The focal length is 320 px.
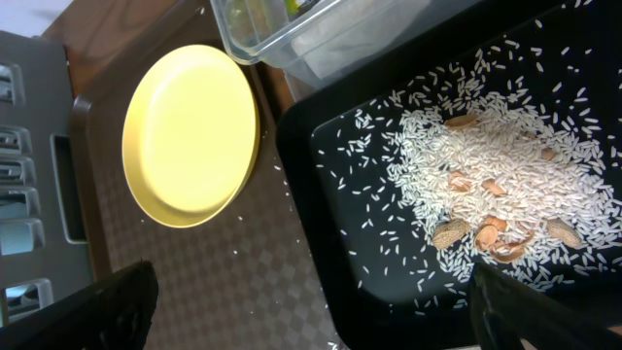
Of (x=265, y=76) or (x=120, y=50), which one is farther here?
(x=120, y=50)

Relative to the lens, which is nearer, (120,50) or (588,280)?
(588,280)

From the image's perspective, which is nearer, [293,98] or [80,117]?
[293,98]

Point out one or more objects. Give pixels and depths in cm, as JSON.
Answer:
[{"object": "black tray", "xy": [326, 219], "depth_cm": 25.7}, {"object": "yellow plate", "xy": [190, 136], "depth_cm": 33.1}]

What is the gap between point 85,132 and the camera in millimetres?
426

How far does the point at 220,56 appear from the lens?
0.301 metres

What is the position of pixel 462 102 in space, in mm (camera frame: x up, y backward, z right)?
(50, -219, 108)

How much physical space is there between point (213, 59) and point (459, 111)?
0.750 ft

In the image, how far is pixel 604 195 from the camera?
0.599ft

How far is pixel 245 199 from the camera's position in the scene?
30.0 centimetres

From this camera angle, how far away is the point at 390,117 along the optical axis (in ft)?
0.794

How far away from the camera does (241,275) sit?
29.8 cm

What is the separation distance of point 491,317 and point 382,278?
15.9 cm

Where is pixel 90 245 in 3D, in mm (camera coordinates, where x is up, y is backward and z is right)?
(-90, -389, -271)

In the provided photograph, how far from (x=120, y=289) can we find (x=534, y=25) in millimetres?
261

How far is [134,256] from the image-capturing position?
14.49 inches

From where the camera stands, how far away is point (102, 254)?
0.389 m

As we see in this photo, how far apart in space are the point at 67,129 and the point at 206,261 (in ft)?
0.954
